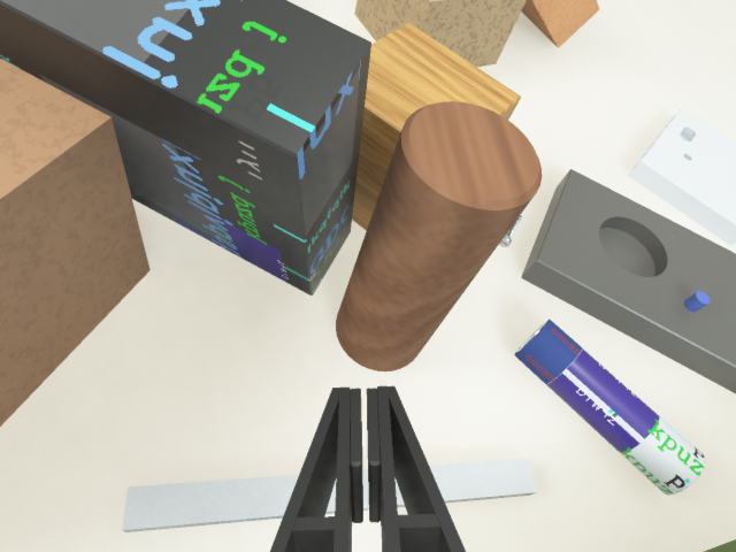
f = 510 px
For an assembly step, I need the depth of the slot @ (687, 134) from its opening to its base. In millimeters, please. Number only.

6

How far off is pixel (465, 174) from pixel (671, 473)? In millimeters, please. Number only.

126

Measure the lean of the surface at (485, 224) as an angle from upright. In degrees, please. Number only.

0

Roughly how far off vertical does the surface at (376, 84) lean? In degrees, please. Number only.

90

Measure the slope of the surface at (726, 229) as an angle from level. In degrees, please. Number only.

90

